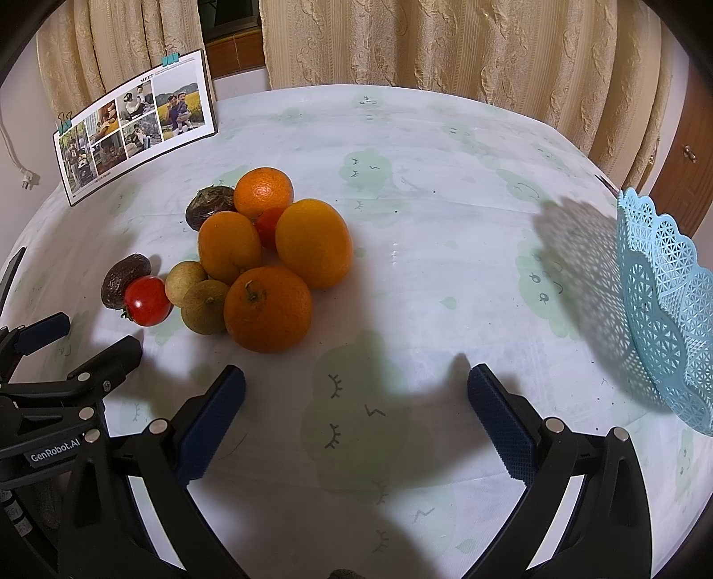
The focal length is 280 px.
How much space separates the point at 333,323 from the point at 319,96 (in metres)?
0.383

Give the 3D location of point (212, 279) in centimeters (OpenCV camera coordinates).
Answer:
(-7.7, -0.6, 13.5)

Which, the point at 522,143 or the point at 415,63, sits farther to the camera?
the point at 415,63

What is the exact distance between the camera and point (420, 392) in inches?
4.28

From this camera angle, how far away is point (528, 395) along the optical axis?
10.3cm

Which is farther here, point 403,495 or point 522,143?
point 522,143

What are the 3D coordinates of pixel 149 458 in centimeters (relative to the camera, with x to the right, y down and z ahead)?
(-5.4, 4.4, 4.7)

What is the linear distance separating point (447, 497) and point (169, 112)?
0.484 m

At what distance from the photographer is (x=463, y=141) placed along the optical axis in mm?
259

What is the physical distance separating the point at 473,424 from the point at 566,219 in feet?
0.658

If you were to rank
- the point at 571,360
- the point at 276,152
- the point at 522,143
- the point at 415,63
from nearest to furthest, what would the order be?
1. the point at 571,360
2. the point at 276,152
3. the point at 522,143
4. the point at 415,63

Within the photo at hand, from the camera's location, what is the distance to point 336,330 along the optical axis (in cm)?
12.8

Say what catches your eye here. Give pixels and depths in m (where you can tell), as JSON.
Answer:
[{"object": "tablecloth", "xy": [446, 223], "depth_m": 0.172}, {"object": "light blue lattice basket", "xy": [664, 307]}, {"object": "photo board", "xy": [134, 125]}, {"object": "red tomato-like fruit", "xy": [147, 299], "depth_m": 0.119}]

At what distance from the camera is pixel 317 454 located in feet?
0.312

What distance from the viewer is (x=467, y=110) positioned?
1.092ft

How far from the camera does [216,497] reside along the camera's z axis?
0.263 ft

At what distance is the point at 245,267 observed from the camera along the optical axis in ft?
0.433

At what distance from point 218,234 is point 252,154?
167mm
